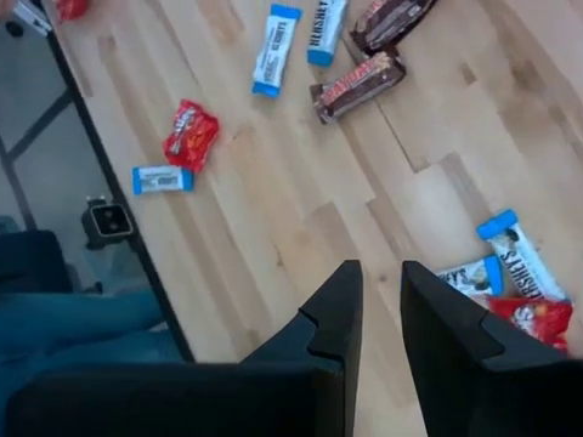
Gripper direction (vertical, image) to get away from the dark brown candy bar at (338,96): down.
In image coordinates, the dark brown candy bar lies on the following side of the gripper: left.
compared to the dark brown candy bar, the red pack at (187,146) is more to the left in this shot.
